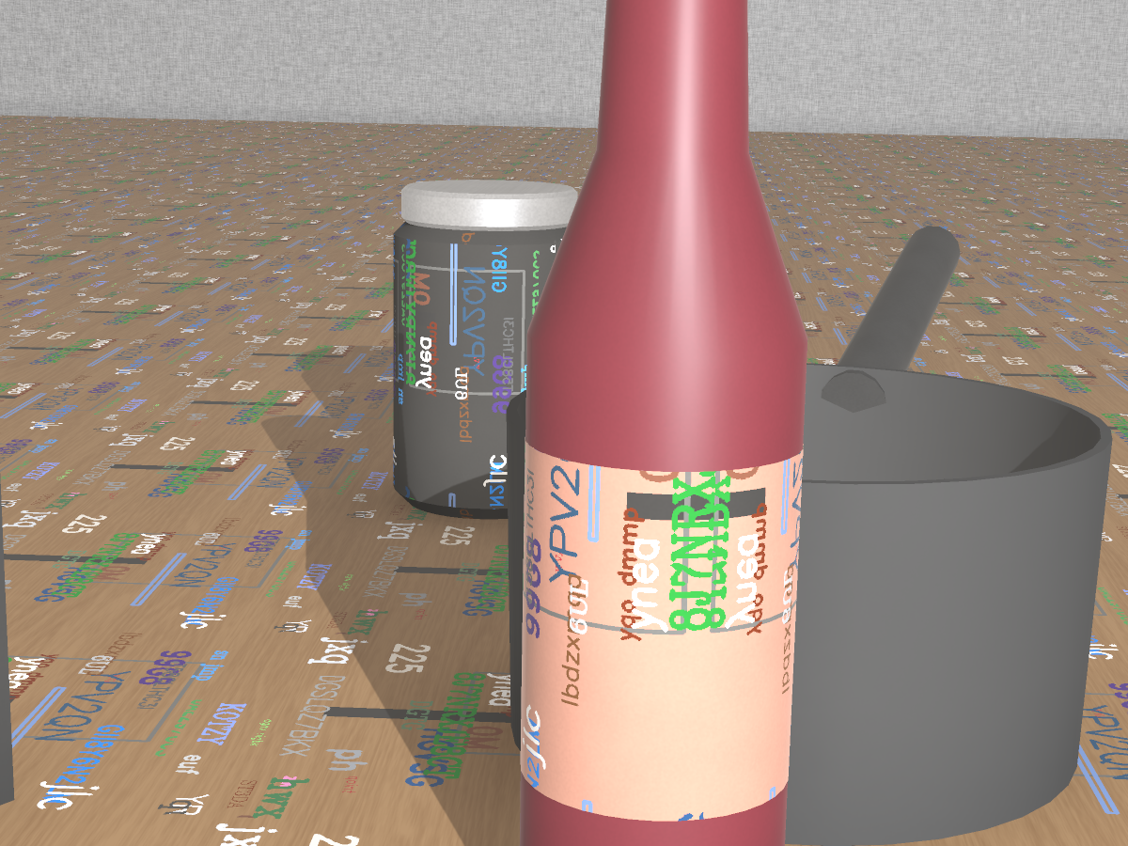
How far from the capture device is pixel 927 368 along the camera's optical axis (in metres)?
1.17

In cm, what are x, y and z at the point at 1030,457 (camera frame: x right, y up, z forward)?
(14.2, -1.0, 58.1)

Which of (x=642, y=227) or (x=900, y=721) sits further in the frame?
(x=900, y=721)

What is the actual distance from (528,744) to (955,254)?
0.40m

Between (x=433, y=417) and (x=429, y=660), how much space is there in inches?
7.30

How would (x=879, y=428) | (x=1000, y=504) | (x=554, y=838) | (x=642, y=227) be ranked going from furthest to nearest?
(x=879, y=428) > (x=1000, y=504) > (x=554, y=838) > (x=642, y=227)

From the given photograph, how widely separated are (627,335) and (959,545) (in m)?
0.13

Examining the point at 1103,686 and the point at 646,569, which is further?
the point at 1103,686

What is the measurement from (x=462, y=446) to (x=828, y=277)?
2.799 feet

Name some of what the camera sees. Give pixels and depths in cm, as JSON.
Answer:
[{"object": "jar", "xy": [466, 332], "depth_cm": 77.3}]

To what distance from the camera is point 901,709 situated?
1.563 ft

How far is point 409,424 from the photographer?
0.80 meters

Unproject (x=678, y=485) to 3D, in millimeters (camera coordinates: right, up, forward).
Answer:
(23, -13, 384)

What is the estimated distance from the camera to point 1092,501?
0.50m

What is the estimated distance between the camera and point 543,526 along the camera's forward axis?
400mm

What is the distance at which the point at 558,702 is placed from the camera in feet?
1.32

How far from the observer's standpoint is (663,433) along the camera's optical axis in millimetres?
382

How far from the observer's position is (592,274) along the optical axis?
38.7cm
